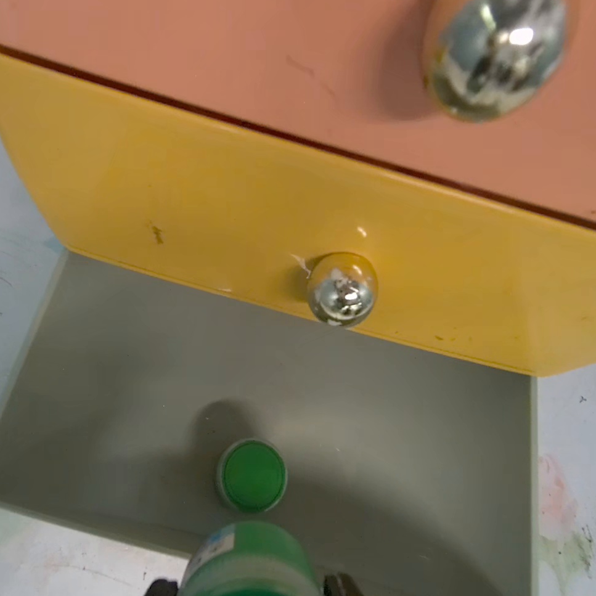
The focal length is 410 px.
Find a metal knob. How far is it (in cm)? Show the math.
Pixel: (341, 283)
Edge pixels: (307, 285), (376, 293)
Span in pixels = sqrt((376 - 307)**2 + (293 - 285)**2) = 69 px
Actual span ~ 2.1 cm
Depth = focal length * actual span / span in pixels = 410 * 2.1 / 69 = 12.5 cm
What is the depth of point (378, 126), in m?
0.091
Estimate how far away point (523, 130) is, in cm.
8.6
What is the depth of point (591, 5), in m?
0.067
